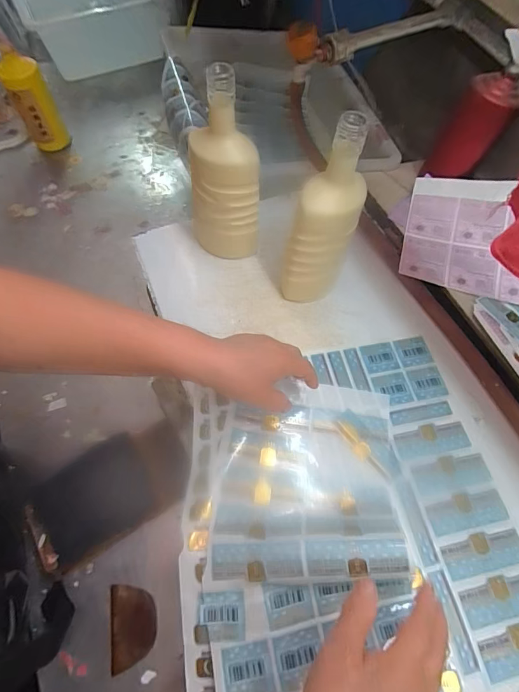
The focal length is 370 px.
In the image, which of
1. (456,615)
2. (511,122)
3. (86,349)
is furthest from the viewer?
(511,122)

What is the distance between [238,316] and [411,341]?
0.255m

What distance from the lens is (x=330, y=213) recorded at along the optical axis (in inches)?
16.72

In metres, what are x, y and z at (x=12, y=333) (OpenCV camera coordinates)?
(-0.201, -0.010, 0.300)

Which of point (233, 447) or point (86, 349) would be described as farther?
point (233, 447)

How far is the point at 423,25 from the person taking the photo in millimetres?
571

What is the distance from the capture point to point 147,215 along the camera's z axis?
0.770 m

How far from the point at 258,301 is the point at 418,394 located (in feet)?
0.861

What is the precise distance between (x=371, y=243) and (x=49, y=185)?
2.240 ft

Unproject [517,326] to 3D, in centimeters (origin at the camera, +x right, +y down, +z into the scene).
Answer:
(37.5, -2.9, 53.3)

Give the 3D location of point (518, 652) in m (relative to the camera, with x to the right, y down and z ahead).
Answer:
(0.257, 0.304, 0.370)

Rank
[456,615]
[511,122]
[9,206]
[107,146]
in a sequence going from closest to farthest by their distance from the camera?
[456,615]
[511,122]
[9,206]
[107,146]

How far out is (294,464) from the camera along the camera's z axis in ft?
1.487

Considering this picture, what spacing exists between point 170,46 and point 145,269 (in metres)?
0.597

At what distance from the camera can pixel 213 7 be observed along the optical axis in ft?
2.311

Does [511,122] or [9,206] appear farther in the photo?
[9,206]

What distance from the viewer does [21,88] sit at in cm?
69.8

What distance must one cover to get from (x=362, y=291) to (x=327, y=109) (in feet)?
1.562

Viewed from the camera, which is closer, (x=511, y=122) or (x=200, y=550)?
(x=200, y=550)

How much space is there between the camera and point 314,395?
49.1 cm

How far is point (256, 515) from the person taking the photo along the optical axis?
0.410 metres

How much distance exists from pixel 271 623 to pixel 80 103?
3.723 ft

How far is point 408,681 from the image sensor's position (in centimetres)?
25.7
